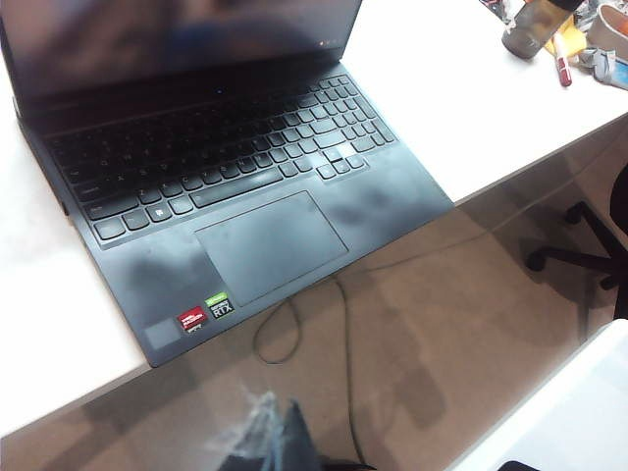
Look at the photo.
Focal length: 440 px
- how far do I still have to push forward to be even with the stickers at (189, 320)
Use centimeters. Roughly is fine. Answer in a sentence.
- For the fingertips to be even with the stickers at (189, 320), the arm must advance 20 centimeters.
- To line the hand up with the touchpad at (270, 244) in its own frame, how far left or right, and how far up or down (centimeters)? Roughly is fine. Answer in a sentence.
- To center the touchpad at (270, 244) on the tool axis, the gripper moves 4 centimeters to the left and 12 centimeters down.
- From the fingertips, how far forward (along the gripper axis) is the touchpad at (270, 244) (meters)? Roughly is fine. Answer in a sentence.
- To be level with the touchpad at (270, 244), the gripper must still advance 0.27 meters.
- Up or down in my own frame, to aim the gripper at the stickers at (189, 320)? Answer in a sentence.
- To aim directly at the stickers at (189, 320), the end effector must shift, in its own frame, down.
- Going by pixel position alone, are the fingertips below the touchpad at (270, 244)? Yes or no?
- Yes.
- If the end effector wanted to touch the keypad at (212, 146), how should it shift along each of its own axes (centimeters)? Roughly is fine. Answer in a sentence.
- The hand-frame displacement from the fingertips to the keypad at (212, 146) is 10 centimeters to the left, 5 centimeters down and 35 centimeters forward.
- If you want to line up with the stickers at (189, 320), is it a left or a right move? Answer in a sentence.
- To reach the stickers at (189, 320), the hand has to go left.
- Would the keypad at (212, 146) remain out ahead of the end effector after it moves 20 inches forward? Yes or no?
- no
